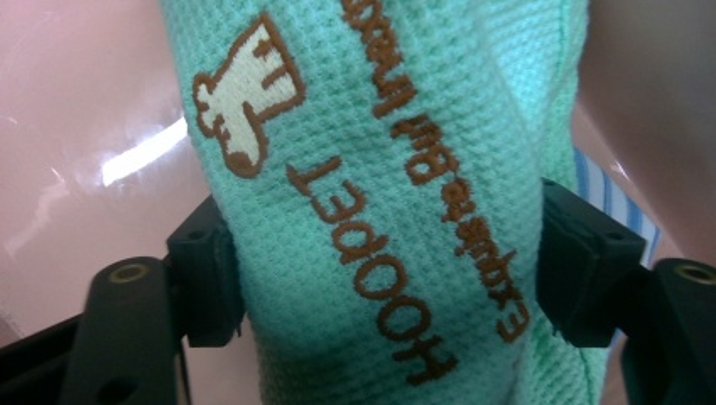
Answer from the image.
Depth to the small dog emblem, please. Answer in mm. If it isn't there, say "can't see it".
64 mm
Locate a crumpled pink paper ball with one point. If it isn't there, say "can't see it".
can't see it
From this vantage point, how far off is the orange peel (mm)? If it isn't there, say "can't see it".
can't see it
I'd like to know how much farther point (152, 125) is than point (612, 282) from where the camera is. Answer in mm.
37 mm
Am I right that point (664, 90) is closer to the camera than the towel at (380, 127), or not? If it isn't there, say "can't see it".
No
